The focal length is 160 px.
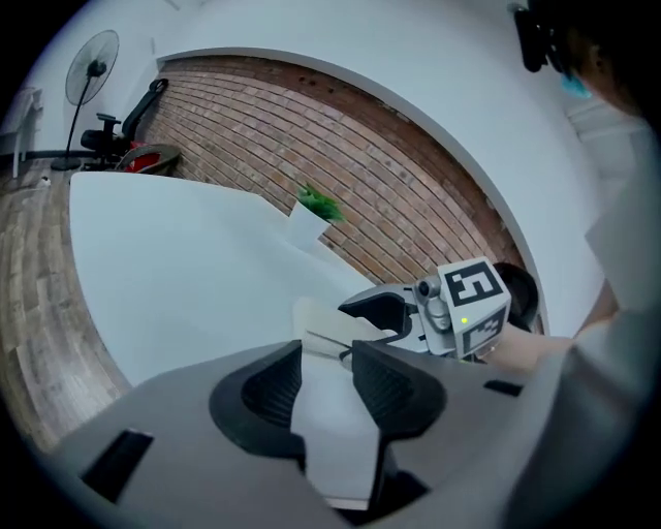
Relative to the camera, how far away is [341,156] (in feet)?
2.069

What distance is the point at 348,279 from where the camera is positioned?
0.457 metres

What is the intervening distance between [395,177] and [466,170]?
38.6 cm

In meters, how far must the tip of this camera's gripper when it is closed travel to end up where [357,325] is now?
0.106

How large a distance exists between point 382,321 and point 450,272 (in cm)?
12.8

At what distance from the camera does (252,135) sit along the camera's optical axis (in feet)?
2.100

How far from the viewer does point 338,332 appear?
18.5 cm

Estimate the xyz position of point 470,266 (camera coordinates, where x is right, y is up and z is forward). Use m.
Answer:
(0.160, -0.003, 0.145)

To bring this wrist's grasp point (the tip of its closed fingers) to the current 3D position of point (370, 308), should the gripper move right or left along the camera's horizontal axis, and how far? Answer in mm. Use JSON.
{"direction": "right", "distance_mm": 51}

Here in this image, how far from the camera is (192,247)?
165 mm

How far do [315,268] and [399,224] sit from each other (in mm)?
510

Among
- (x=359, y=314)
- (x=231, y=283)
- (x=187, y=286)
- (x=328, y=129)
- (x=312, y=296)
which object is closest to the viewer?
(x=187, y=286)

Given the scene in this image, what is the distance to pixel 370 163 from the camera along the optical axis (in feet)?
2.049

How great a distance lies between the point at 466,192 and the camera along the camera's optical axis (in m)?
0.590

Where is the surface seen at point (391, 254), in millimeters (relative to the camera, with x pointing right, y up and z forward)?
(292, 44, 724)

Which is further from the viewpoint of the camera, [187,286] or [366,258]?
[366,258]

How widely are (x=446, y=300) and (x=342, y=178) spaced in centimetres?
67.5

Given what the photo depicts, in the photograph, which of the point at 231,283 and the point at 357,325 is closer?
the point at 231,283

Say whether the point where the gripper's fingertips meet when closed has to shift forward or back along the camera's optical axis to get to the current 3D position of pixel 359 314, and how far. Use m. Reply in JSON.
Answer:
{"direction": "forward", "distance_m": 0.122}

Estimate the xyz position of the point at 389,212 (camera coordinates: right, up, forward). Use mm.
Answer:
(269, 236, 673)

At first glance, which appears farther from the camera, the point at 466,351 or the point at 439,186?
the point at 439,186

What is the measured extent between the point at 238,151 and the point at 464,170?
1.175m

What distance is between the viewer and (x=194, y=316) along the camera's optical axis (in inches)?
4.29

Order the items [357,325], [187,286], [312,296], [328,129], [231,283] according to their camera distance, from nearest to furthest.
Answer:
[187,286]
[231,283]
[357,325]
[312,296]
[328,129]

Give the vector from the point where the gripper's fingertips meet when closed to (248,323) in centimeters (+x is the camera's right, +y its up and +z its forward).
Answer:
(-9.2, -0.8, 3.3)

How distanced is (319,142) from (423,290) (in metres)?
0.769

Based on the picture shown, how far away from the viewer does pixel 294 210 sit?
0.367 metres
